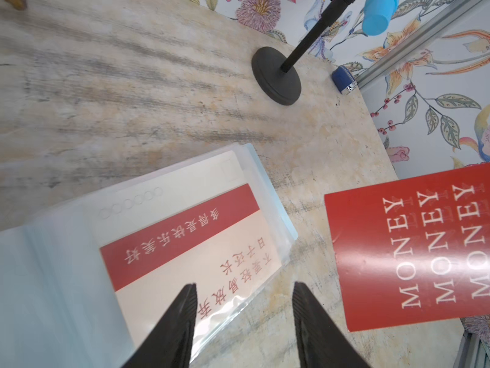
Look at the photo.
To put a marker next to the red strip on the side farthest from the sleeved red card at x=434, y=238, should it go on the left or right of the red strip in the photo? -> left
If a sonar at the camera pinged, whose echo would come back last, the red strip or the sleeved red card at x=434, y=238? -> the red strip
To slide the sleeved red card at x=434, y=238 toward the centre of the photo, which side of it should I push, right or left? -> right
